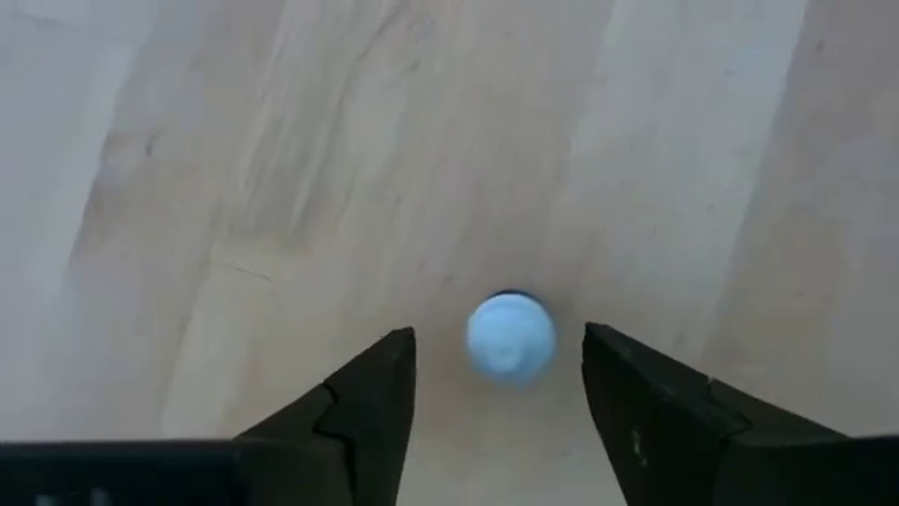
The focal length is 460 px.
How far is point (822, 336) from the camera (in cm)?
10.8
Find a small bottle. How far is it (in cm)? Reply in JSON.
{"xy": [510, 342], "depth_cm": 10.3}
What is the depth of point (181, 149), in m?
0.14
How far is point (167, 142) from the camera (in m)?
0.14
